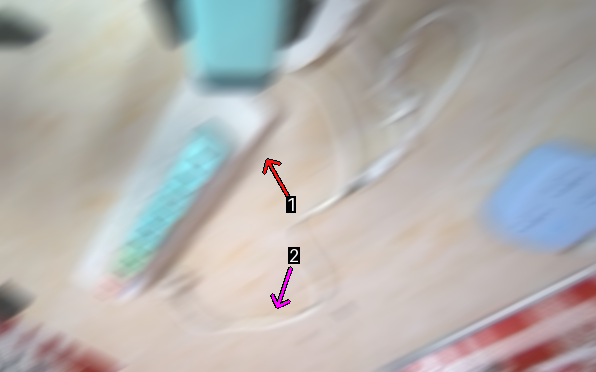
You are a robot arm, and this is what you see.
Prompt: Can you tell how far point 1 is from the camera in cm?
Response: Point 1 sits about 33.5 centimeters away.

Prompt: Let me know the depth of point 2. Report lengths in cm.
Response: 44.6 centimeters from the camera.

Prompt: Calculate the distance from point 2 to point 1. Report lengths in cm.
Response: approx 21.9 centimeters

